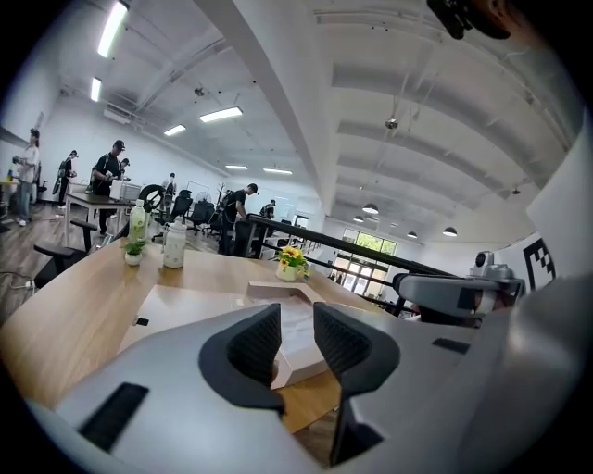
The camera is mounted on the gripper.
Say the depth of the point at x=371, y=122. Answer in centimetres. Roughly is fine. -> 241cm
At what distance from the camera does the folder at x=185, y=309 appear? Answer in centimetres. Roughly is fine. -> 27cm
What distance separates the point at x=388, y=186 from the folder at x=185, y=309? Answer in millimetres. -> 6190mm
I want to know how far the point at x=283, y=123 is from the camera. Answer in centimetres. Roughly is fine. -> 137cm
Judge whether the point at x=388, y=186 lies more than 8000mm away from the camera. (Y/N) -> N
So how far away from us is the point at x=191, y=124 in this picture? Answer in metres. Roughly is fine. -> 3.15m
